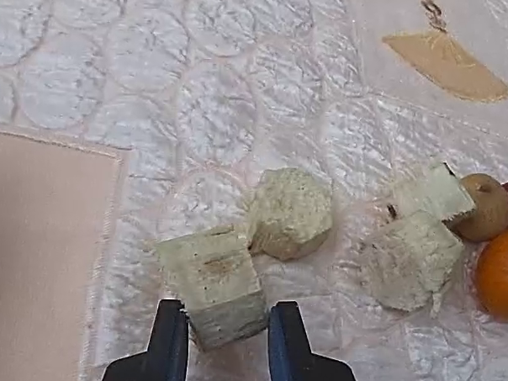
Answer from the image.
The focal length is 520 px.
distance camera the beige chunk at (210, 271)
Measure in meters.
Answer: 0.124 meters
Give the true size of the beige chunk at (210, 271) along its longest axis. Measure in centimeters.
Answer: 2.9 centimeters
